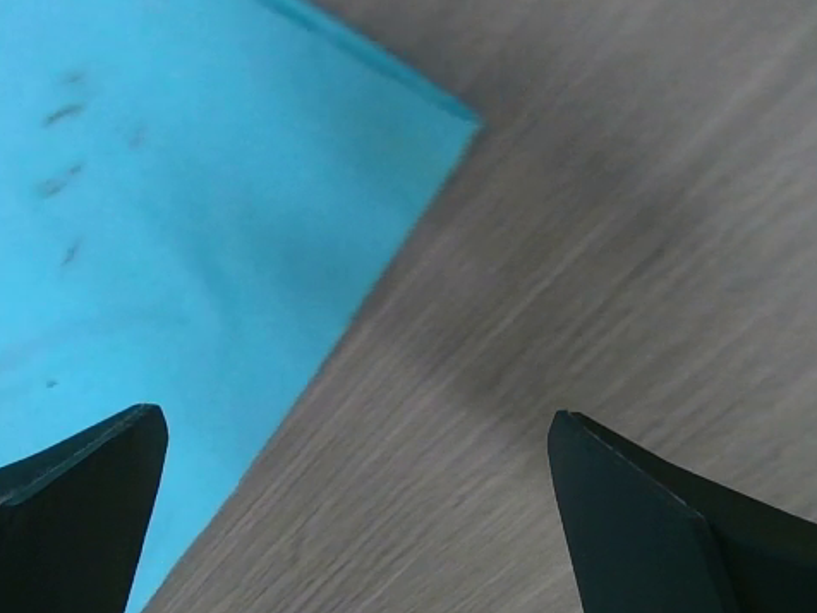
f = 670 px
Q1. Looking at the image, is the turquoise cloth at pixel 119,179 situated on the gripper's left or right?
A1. left

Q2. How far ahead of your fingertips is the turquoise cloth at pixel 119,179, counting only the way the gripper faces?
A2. 9.6 centimetres

